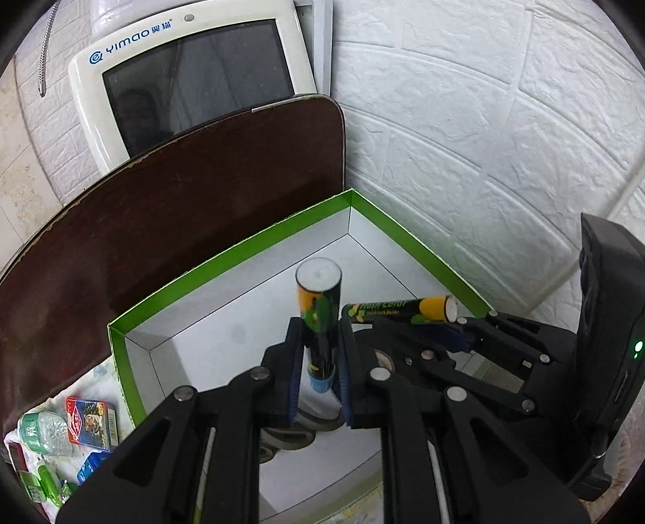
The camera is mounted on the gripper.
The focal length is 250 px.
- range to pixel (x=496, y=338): 5 inches.
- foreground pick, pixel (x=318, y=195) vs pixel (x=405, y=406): Pixel (x=405, y=406).
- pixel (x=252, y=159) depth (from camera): 7 inches.
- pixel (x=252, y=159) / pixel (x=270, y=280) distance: 5 inches.
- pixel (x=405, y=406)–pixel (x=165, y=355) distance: 10 inches.
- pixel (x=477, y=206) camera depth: 7 inches.
